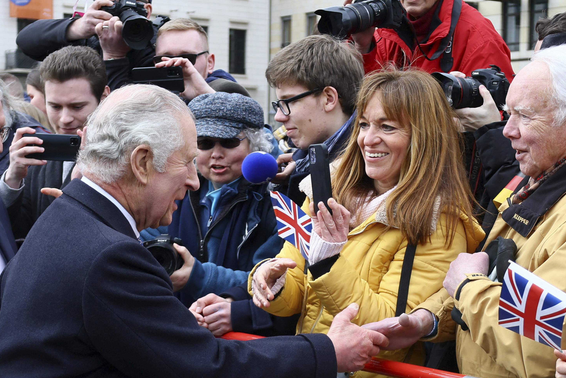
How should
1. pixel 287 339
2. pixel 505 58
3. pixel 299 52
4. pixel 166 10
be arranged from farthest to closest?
pixel 166 10 → pixel 505 58 → pixel 299 52 → pixel 287 339

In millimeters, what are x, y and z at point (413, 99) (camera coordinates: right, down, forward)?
(431, -294, 3027)

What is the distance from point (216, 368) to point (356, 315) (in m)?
0.49

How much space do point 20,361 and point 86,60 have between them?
246cm

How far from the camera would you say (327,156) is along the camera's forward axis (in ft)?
11.1

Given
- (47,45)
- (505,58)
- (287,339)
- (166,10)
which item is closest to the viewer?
(287,339)

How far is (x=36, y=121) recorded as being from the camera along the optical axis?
5.70 m

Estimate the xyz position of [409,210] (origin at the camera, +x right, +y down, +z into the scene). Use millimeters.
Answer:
(399, 68, 2888)

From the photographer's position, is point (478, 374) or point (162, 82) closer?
point (478, 374)

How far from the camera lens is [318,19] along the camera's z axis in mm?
4010

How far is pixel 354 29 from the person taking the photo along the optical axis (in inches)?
160

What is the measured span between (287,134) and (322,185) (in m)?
1.47

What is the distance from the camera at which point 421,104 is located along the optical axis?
9.93 feet

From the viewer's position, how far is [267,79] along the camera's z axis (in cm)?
391

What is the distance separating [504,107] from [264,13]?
1740 inches

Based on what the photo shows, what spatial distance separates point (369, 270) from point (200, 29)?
9.64 feet

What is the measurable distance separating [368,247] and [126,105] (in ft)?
2.91

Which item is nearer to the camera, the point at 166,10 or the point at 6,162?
the point at 6,162

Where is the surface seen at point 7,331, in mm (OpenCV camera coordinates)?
(-742, 384, 2499)

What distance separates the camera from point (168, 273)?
290 cm

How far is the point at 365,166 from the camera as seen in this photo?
3163 mm

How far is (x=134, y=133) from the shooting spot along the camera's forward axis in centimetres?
260

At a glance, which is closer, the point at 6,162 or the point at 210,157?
the point at 210,157
